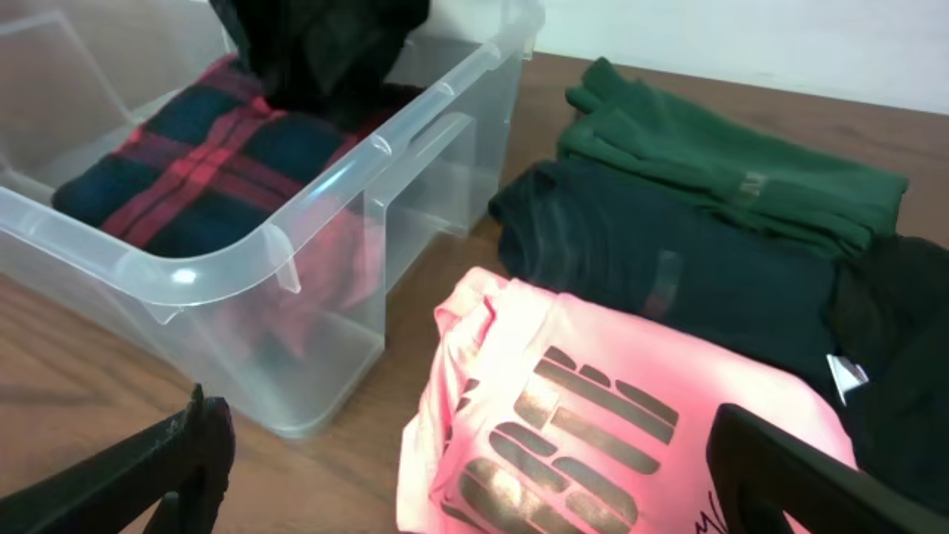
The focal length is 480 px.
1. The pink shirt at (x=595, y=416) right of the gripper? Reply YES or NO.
YES
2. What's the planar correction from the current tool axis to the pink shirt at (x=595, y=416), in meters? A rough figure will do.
right: 0.05 m, then down: 0.07 m
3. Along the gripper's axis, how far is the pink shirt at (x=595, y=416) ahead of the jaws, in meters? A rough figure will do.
0.09 m
